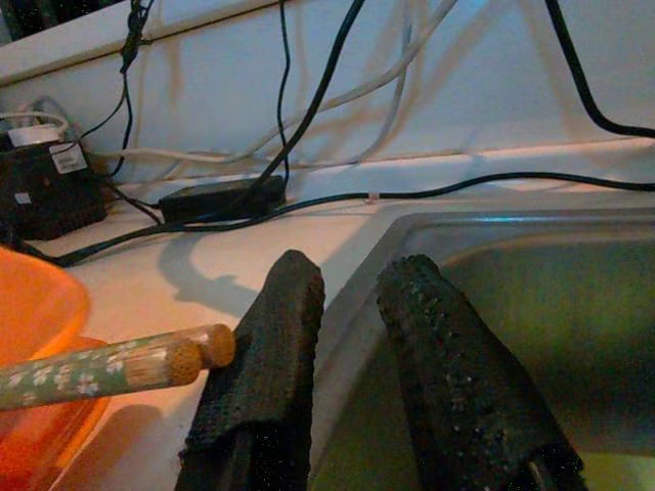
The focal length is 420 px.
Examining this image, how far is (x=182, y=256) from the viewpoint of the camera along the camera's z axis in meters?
0.358

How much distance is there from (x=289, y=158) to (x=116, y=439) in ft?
1.055

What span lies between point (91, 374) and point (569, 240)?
0.288 metres

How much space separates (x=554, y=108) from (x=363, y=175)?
0.173 metres

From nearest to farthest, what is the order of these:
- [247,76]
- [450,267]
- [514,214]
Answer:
[450,267], [514,214], [247,76]

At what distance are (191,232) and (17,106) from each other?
40.8 centimetres

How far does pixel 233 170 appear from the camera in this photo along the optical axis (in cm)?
46.4

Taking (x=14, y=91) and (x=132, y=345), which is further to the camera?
(x=14, y=91)

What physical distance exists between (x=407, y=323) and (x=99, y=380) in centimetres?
5.9

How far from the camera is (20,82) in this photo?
0.576 m

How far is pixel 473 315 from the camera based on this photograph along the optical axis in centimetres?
7.5

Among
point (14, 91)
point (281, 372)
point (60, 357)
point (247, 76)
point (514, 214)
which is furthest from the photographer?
point (14, 91)

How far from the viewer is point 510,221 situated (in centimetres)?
30.3

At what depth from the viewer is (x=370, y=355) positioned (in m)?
0.198

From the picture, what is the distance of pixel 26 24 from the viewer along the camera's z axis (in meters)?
0.569

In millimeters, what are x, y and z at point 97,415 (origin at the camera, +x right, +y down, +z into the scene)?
(-87, 66, 154)

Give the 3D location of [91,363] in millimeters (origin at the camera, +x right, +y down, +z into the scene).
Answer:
(-44, 23, 77)

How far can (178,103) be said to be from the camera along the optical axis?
0.462m

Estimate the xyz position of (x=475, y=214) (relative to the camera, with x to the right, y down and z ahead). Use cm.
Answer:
(11.7, -2.2, 32.0)

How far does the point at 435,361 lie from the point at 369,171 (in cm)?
35.2

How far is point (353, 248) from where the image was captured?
0.313 m

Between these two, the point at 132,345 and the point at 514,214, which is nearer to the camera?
the point at 132,345

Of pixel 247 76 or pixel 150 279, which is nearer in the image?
pixel 150 279
